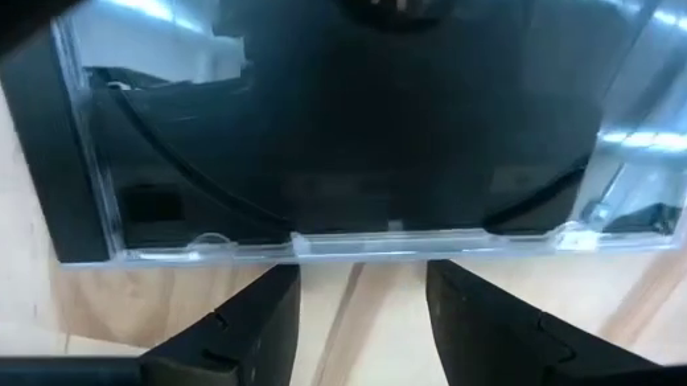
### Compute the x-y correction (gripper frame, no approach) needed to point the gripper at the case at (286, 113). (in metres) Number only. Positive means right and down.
-0.020, -0.041

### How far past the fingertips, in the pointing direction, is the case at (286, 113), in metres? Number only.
0.006

